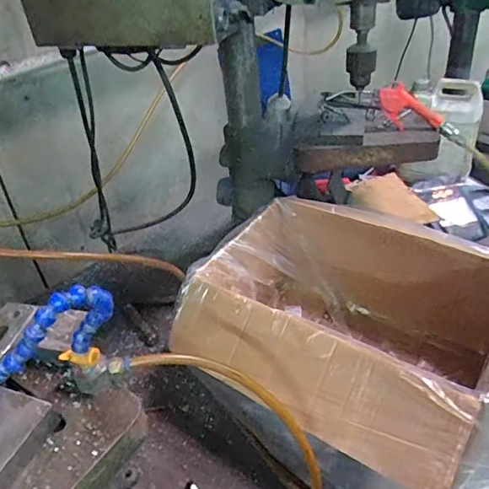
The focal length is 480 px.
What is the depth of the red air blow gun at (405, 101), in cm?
89.6
